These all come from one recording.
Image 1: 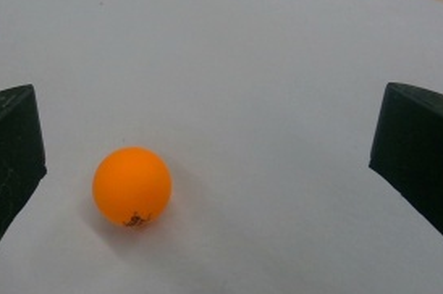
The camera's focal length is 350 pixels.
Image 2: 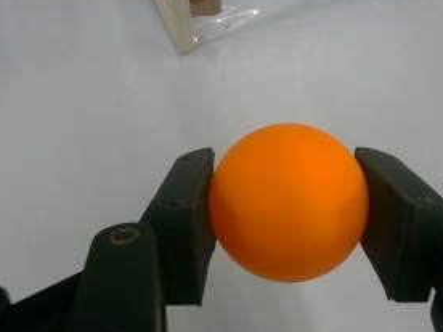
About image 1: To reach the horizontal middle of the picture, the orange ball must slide right.
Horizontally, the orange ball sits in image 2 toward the right.
